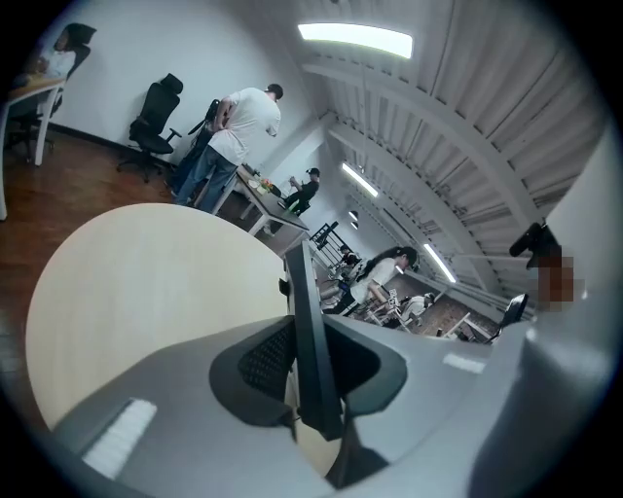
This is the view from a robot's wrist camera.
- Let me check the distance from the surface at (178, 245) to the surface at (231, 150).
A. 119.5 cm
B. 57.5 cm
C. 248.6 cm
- A
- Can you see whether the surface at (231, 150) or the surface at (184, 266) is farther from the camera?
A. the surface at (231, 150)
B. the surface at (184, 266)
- A
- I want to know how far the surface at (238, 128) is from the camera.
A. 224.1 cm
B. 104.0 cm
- B
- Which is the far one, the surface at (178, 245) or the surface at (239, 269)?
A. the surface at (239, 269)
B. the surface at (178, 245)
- A
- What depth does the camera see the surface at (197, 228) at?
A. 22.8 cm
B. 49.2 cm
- B
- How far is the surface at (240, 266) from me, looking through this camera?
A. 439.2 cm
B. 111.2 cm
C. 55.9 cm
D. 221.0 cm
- C
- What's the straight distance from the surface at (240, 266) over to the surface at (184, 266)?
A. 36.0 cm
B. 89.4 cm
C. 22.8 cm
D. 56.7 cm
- C
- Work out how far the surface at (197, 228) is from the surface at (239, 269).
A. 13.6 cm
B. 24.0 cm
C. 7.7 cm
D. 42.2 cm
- B
